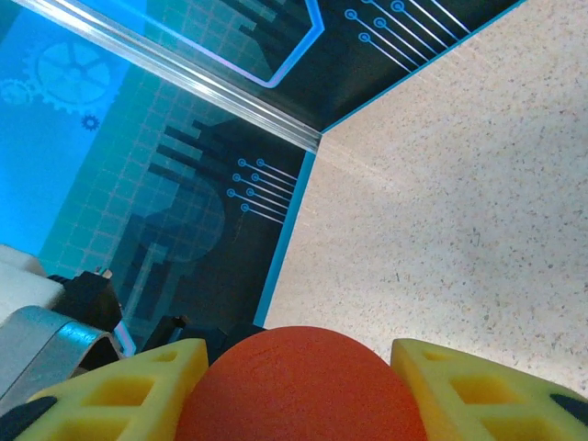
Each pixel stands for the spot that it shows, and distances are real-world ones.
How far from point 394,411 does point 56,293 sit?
9.6cm

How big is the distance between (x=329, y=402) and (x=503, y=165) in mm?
335

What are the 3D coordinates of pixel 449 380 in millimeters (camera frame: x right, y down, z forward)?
(29, 30, 68)

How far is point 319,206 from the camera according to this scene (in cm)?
66.4

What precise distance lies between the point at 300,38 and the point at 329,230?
0.318 metres

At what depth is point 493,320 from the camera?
0.287 metres

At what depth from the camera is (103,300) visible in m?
0.108

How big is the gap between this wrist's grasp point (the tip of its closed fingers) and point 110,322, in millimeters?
65

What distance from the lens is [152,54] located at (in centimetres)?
71.3

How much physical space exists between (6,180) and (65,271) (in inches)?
7.14

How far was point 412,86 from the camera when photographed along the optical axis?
530 mm

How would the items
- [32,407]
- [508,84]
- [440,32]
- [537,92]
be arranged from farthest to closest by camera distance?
[440,32]
[508,84]
[537,92]
[32,407]

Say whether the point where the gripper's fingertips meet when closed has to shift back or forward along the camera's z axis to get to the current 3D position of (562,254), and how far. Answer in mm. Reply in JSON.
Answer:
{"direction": "forward", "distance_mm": 166}

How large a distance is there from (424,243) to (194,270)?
483mm

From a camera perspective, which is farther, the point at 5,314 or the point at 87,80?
the point at 87,80

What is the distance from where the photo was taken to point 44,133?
63.8cm

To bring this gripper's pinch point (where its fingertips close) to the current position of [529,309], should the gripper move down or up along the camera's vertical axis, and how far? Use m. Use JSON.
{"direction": "down", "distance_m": 0.029}

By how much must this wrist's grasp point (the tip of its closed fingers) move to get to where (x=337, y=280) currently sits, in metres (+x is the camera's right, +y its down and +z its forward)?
(0.059, 0.046, 0.422)

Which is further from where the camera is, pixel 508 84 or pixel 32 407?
pixel 508 84

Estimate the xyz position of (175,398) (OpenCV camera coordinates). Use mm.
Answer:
(-22, 32, 66)

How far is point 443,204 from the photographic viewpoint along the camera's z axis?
0.385 m

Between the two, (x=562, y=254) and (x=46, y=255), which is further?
(x=46, y=255)

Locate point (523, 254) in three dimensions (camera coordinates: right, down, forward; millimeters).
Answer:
(183, 25, 286)

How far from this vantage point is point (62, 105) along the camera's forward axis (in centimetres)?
65.5

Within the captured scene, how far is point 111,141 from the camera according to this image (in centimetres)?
68.3

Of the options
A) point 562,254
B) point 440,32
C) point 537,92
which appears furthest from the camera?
point 440,32

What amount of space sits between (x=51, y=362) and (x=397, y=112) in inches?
21.46
